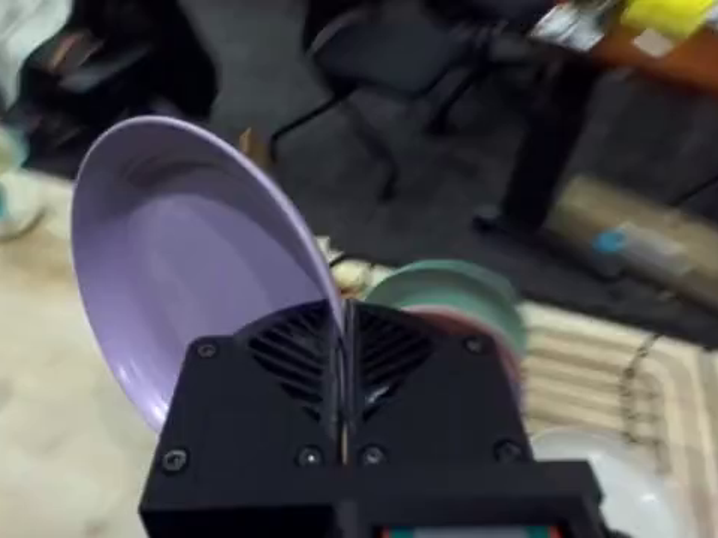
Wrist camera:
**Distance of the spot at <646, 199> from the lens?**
From the lens, the spot at <646, 199> is about 2.27 m away.

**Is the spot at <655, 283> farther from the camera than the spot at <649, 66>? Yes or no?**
Yes.

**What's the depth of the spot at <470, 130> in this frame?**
The spot at <470, 130> has a depth from the camera of 2.50 m.

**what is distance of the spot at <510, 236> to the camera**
The spot at <510, 236> has a depth from the camera of 1.99 m.

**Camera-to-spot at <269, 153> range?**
The spot at <269, 153> sits 2.33 m from the camera.

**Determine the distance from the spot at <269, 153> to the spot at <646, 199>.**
The direct distance between the spot at <269, 153> and the spot at <646, 199> works out to 1.56 m.

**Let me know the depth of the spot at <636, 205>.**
The camera is separated from the spot at <636, 205> by 2.04 m.

